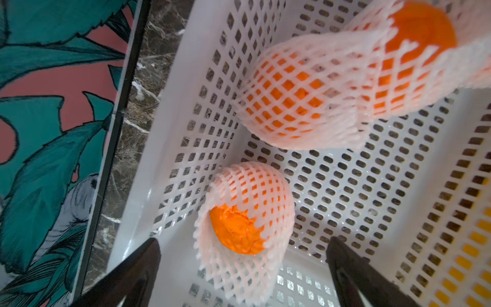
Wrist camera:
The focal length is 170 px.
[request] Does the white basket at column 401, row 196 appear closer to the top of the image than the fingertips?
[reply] Yes.
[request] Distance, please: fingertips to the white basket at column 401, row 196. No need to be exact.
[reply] Estimated at 19 cm.
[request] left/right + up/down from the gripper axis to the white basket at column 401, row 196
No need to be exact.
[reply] It's 17 cm right and 3 cm down in the gripper's frame.
